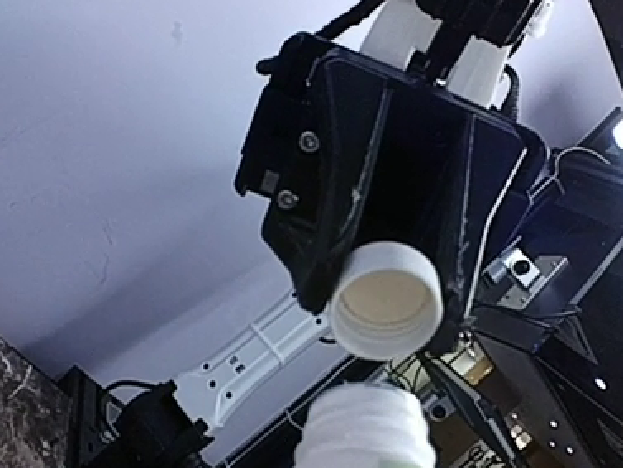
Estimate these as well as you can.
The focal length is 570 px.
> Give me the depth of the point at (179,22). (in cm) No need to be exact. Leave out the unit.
62
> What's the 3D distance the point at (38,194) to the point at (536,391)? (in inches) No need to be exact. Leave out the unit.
214
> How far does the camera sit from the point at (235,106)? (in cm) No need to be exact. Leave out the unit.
68
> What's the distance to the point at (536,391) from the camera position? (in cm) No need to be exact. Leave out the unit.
517
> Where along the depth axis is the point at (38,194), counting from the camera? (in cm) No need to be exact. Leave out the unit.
63
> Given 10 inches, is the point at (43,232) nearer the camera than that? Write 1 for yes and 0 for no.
0
